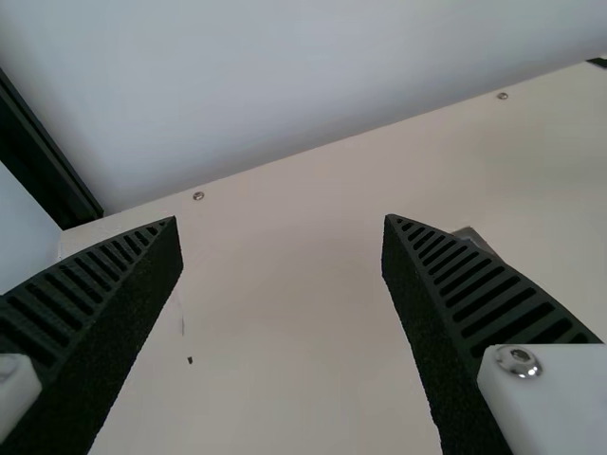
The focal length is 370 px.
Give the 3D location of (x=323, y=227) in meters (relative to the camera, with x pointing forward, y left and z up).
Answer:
(0.395, -0.022, -0.006)

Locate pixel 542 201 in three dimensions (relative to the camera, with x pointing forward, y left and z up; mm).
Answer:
(383, -250, 21)

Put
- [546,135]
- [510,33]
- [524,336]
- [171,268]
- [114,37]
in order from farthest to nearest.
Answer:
[510,33] > [546,135] > [114,37] > [171,268] > [524,336]

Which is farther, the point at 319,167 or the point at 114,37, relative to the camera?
the point at 319,167

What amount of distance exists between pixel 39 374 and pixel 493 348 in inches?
3.40

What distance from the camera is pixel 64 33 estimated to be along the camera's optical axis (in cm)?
35.9

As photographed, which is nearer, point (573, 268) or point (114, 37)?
point (573, 268)

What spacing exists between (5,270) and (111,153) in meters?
0.237

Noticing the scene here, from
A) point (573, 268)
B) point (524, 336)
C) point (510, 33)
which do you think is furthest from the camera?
point (510, 33)

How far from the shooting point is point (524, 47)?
1.848 feet

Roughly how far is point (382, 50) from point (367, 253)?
0.291 metres

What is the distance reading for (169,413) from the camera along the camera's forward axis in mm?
283

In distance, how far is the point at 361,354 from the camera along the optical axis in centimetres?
29.7

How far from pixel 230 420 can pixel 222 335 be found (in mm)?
71

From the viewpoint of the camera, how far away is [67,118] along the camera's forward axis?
41.0 centimetres

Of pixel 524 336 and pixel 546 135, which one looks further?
pixel 546 135

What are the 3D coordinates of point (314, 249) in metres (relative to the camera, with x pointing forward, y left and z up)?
(0.376, -0.011, -0.028)

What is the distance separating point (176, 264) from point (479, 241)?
1.029 feet

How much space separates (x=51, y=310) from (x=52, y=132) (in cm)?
41.4

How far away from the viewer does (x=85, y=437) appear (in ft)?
0.263

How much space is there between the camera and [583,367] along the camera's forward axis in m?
0.065

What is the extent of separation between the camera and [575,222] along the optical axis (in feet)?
1.185

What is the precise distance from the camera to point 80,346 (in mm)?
77
